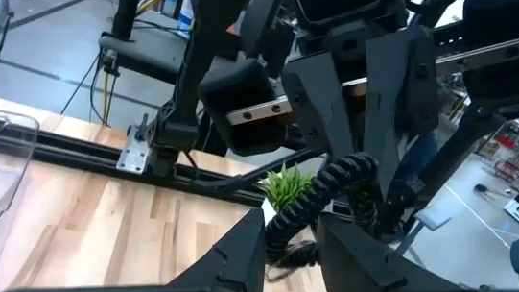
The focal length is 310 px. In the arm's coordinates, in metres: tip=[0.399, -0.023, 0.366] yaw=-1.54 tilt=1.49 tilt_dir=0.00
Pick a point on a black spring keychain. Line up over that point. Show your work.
Black spring keychain: pixel (327, 190)
Spot straight below the gripper: (296, 224)
Gap right in the image ≈ 0.005 m
Gap up in the image ≈ 0.001 m
Image right, in the arm's axes = (cos(yaw), sin(yaw)) = (cos(-1.54), sin(-1.54)) = (0.031, -1.000)
Image up, in the arm's axes = (-sin(yaw), cos(yaw)) = (1.000, 0.031)
Move = gap right × image right + gap up × image up = 0.005 × (0.031, -1.000) + 0.001 × (1.000, 0.031) = (0.001, -0.005) m
Goal = tip + move = (0.399, -0.023) + (0.001, -0.005) = (0.400, -0.028) m
Length of the move = √(0.001² + (-0.005)²) = 0.005 m
Lined up already (within 0.02 m)? 0.005 < 0.02, so yes
